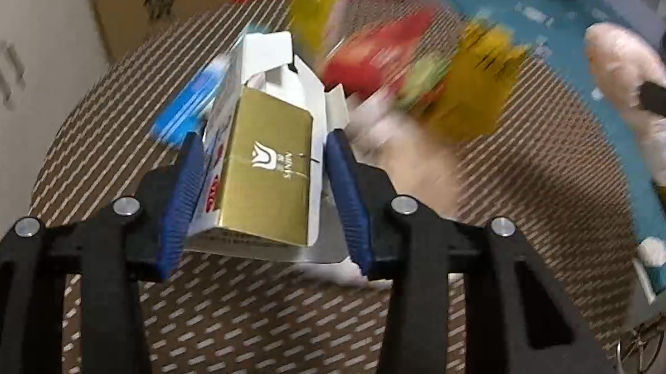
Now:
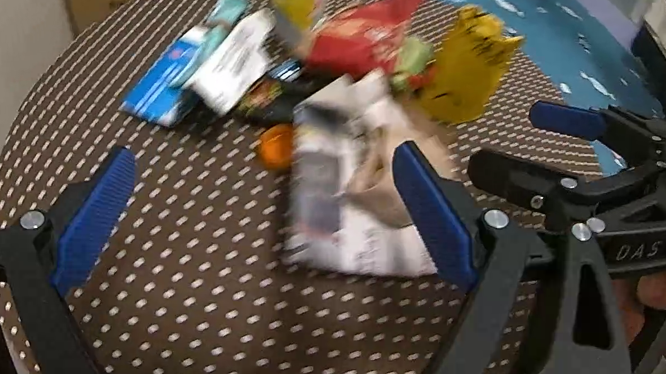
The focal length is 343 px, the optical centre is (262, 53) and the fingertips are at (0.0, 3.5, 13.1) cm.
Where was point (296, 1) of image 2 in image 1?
[309, 29]
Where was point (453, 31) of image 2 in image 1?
[460, 46]
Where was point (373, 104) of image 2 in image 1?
[378, 121]
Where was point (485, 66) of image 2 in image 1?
[493, 79]
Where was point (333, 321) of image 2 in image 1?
[333, 329]
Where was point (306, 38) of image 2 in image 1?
[320, 63]
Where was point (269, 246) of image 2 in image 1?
[279, 257]
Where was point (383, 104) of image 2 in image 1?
[388, 121]
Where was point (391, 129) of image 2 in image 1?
[395, 144]
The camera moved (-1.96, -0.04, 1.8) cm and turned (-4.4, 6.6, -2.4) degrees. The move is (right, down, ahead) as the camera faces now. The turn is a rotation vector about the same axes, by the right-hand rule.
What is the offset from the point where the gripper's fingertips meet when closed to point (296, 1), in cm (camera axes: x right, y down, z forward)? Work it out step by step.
In image 1: (309, 29)
Lens distortion: small
Corrected for the turn = (309, 29) rotated by (4.4, -6.6, 2.4) degrees = (271, 4)
Parallax in x = 271 − 296 = -25 px
Pixels from centre = 271 − 262 = 9 px
Depth = (focal length × move right − pixels from centre × move ahead) / parallax = (343 × (-1.96) − 9 × 1.8) / (-25) = (-672.28 − 16.2) / (-25) = -688.48 / (-25) = 27.5 cm
Right of the camera = (x − centre x) × depth / focal length = (296 − 262) × 27.5 / 343 = 2.7 cm
Down from the camera = (y − centre y) × depth / focal length = (1 − 53) × 27.5 / 343 = -4.2 cm
Offset = (right, down, depth) − fingertips = (2.7, -4.2, 27.5) − (0.0, 3.5, 13.1) = (2.7, -7.7, 14.4) cm
Between the fingers? no
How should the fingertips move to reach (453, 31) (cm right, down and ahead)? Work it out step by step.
In image 1: (460, 46)
Lens distortion: large, but it mostly cancels out here
Corrected for the turn = (460, 46) rotated by (4.4, -6.6, 2.4) degrees = (412, 28)
Parallax in x = 412 − 453 = -41 px
Pixels from centre = 412 − 262 = 150 px
Depth = (focal length × move right − pixels from centre × move ahead) / parallax = (343 × (-1.96) − 150 × 1.8) / (-41) = (-672.28 − 270) / (-41) = -942.28 / (-41) = 23.0 cm
Right of the camera ≈ 14.4 cm
Down from the camera ≈ -1.7 cm
Offset = (right, down, depth) − fingertips = (14.4, -1.7, 23.0) − (0.0, 3.5, 13.1) = (14.4, -5.2, 9.9) cm
Between the fingers? no
